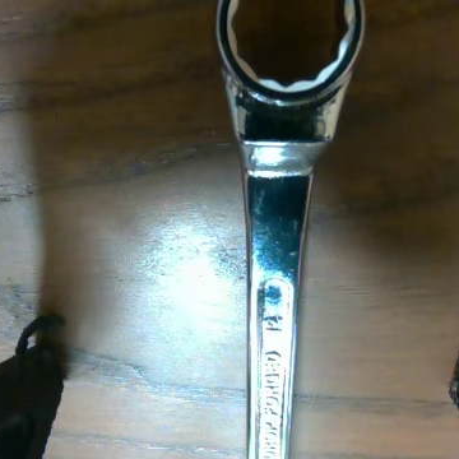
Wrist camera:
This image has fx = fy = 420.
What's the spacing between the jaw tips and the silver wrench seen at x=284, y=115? That's about 6.4 cm.
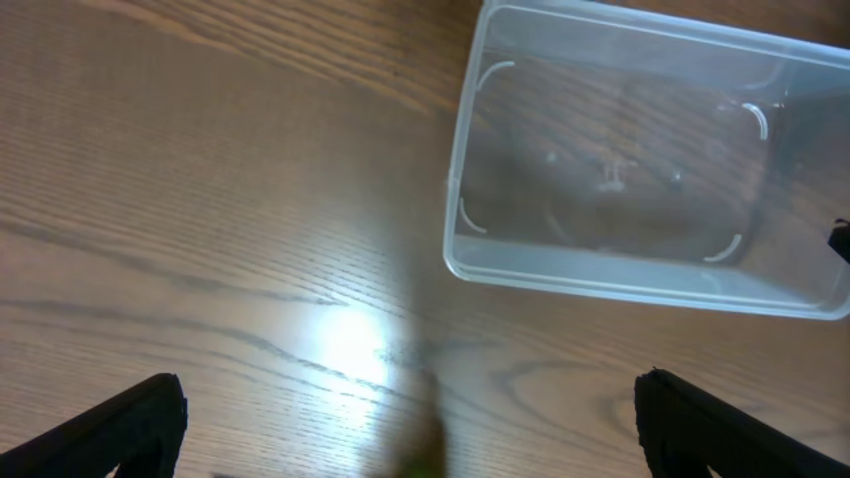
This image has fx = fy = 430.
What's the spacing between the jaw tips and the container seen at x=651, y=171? That's about 37.7 cm.
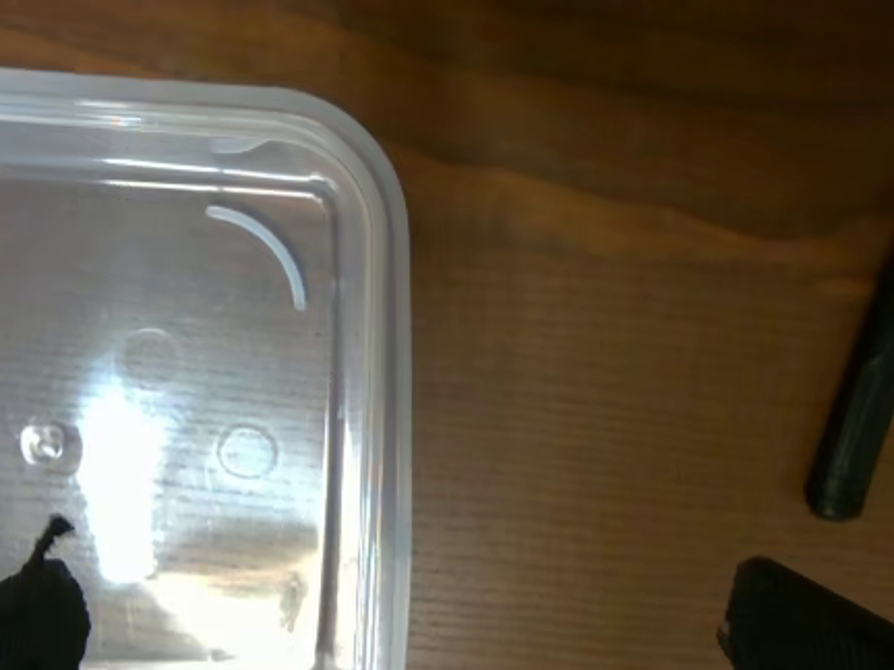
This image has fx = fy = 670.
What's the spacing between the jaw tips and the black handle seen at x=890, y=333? That's about 19.3 cm.
